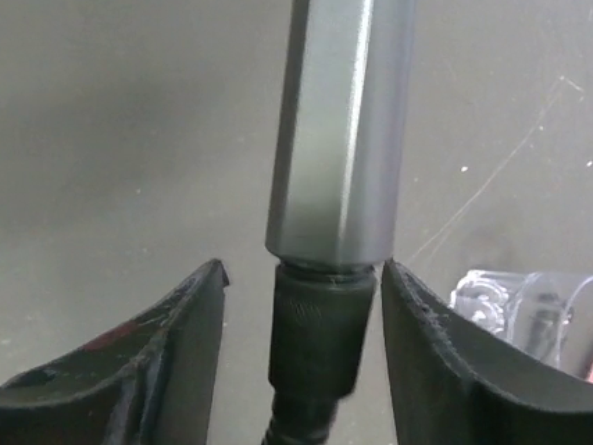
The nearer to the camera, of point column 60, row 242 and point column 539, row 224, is point column 60, row 242.
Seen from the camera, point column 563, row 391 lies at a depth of 7 centimeters.
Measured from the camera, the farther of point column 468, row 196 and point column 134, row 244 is point column 468, row 196.
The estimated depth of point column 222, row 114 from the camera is 28 centimeters.
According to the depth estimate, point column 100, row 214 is 25 centimeters from the camera.
